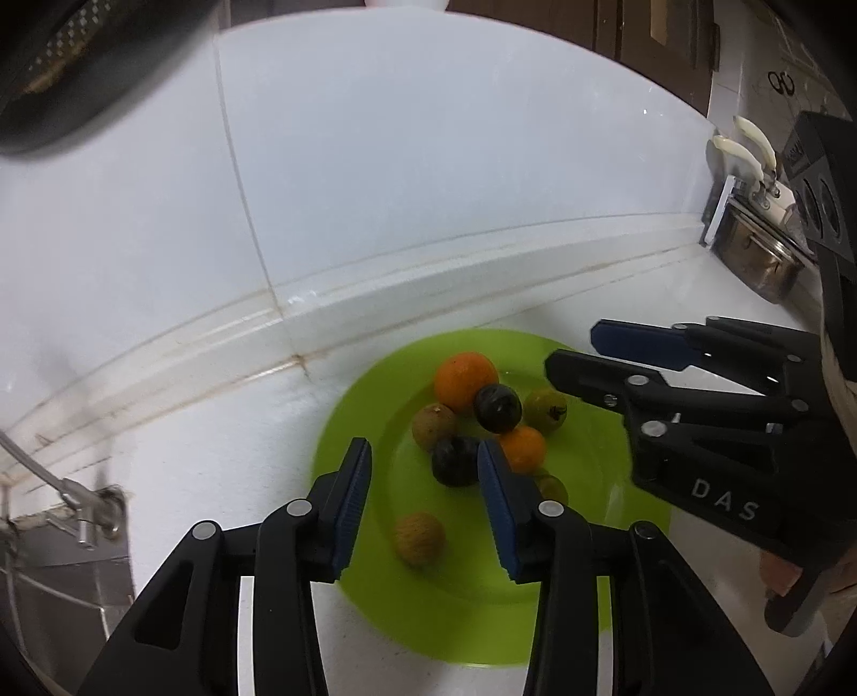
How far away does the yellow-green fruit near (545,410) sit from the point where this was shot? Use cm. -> 18.7 cm
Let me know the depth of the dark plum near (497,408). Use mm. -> 165 mm
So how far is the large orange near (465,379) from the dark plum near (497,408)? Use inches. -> 1.3 in
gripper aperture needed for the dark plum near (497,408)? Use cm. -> 2.7 cm
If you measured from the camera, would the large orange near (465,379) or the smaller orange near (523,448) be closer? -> The smaller orange
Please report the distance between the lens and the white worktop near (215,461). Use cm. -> 19.0 cm
